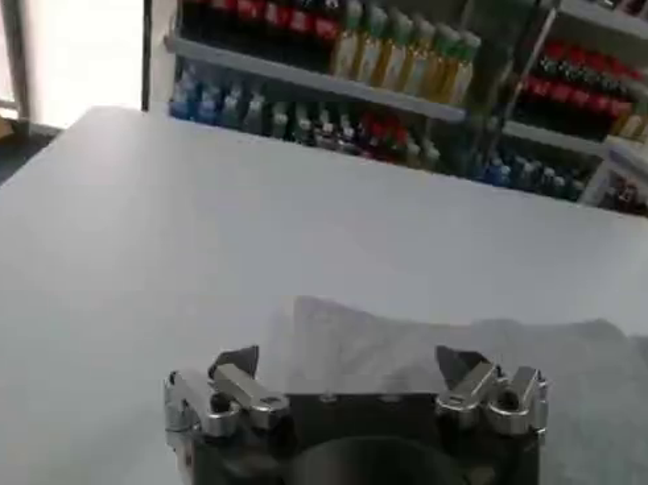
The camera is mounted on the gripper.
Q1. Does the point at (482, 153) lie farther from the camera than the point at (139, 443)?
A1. Yes.

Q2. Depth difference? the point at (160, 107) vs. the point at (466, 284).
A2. 0.862 m.

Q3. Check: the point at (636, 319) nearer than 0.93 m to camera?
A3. Yes.

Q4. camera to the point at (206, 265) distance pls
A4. 0.331 m.

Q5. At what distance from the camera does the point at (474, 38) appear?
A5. 1.259 m.

